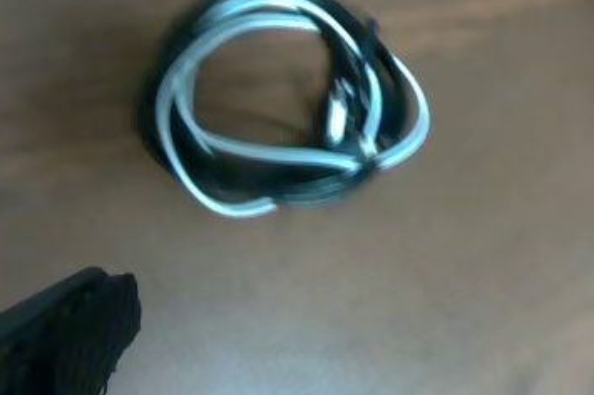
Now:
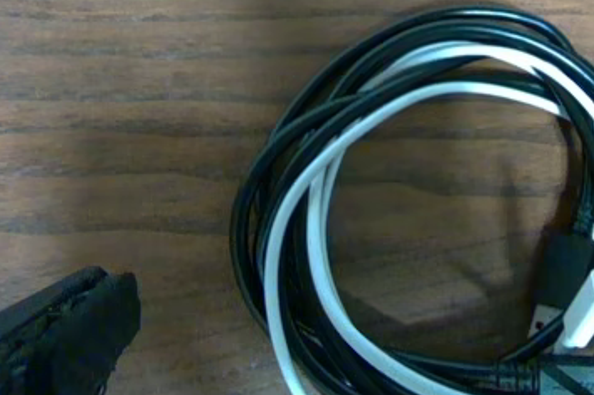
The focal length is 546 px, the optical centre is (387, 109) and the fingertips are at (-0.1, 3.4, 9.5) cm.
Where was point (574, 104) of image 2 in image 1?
[321, 21]
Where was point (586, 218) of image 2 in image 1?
[338, 79]
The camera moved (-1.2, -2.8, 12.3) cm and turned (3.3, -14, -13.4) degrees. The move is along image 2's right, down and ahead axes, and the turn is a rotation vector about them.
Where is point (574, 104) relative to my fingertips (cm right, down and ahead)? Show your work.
Match in image 1: (321, 21)
Lens distortion: small
Without the rotation = (321, 21) rotated by (-3.3, 14, 13.4) degrees = (472, 55)
Parallax in x = 472 − 574 = -102 px
Pixels from centre = 472 − 387 = 85 px
Depth = (focal length × move right − pixels from centre × move ahead) ÷ parallax = (546 × (-1.2) − 85 × 12.3) ÷ (-102) = (-655.2 − 1045.5) ÷ (-102) = -1700.7 ÷ (-102) = 16.7 cm
Right of the camera = (x − centre x) × depth ÷ focal length = (574 − 387) × 16.7 ÷ 546 = 5.7 cm
Down from the camera = (y − centre y) × depth ÷ focal length = (104 − 109) × 16.7 ÷ 546 = -0.2 cm
From the fingertips = (right, down, depth) − fingertips = (5.7, -0.2, 16.7) − (-0.1, 3.4, 9.5) = (5.8, -3.6, 7.2) cm
Between the fingers? no
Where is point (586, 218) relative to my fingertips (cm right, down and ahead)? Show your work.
Match in image 1: (338, 79)
Lens distortion: small
Without the rotation = (338, 79) rotated by (-3.3, 14, 13.4) degrees = (476, 115)
Parallax in x = 476 − 586 = -110 px
Pixels from centre = 476 − 387 = 89 px
Depth = (focal length × move right − pixels from centre × move ahead) ÷ parallax = (546 × (-1.2) − 89 × 12.3) ÷ (-110) = (-655.2 − 1094.7) ÷ (-110) = -1749.9 ÷ (-110) = 15.9 cm
Right of the camera = (x − centre x) × depth ÷ focal length = (586 − 387) × 15.9 ÷ 546 = 5.8 cm
Down from the camera = (y − centre y) × depth ÷ focal length = (218 − 109) × 15.9 ÷ 546 = 3.2 cm
From the fingertips = (right, down, depth) − fingertips = (5.8, 3.2, 15.9) − (-0.1, 3.4, 9.5) = (5.9, -0.2, 6.4) cm
Between the fingers? no
